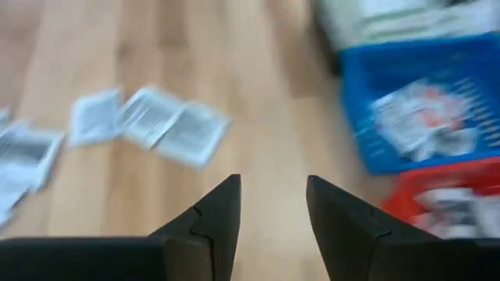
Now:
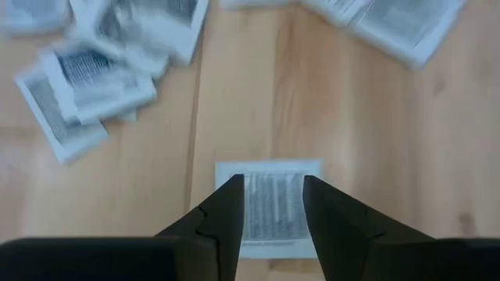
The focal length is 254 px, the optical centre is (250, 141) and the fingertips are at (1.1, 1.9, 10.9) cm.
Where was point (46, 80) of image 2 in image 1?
out of view
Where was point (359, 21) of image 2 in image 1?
[162, 143]
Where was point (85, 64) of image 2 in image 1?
out of view
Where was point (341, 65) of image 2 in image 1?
[150, 175]
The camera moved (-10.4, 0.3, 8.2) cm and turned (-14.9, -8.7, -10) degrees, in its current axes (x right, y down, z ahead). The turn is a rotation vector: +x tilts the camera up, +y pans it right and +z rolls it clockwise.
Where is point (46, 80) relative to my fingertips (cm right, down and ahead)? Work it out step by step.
In image 1: out of view, so can't triangulate
Estimated depth ≈ 15.1 cm
Right of the camera ≈ -12.3 cm
Down from the camera ≈ -3.7 cm
From the fingertips = (right, down, depth) - fingertips = (-12.3, -3.7, 15.1) - (1.1, 1.9, 10.9) = (-13.4, -5.6, 4.2) cm
Would the fingertips close on that exact spot? no
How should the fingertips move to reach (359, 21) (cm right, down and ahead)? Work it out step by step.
In image 1: (162, 143)
Lens distortion: small
Corrected for the turn = (162, 143) rotated by (14.9, 8.7, 10) degrees = (208, 65)
Shift in x = 208 - 359 = -151 px
Pixels from centre = 208 - 250 = -42 px
Depth = (focal length · move right - pixels from centre · move ahead) / shift = (254 · (-10.4) - (-42) · 8.2) / (-151) = (-2641.6 - (-344.4)) / (-151) = -2297.2 / (-151) = 15.2 cm
Right of the camera = (x - centre x) · depth / focal length = (359 - 250) · 15.2 / 254 = 6.5 cm
Down from the camera = (y - centre y) · depth / focal length = (21 - 141) · 15.2 / 254 = -7.2 cm
From the fingertips = (right, down, depth) - fingertips = (6.5, -7.2, 15.2) - (1.1, 1.9, 10.9) = (5.4, -9.1, 4.3) cm
Would the fingertips close on that exact spot? no
